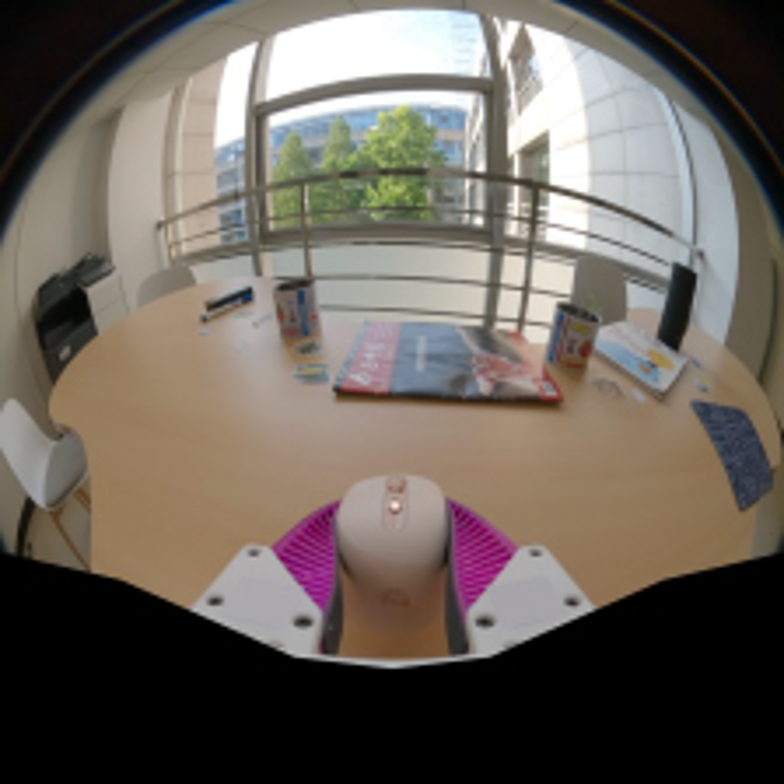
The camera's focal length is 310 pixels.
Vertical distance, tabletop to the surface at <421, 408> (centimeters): 0
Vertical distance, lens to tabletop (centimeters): 21
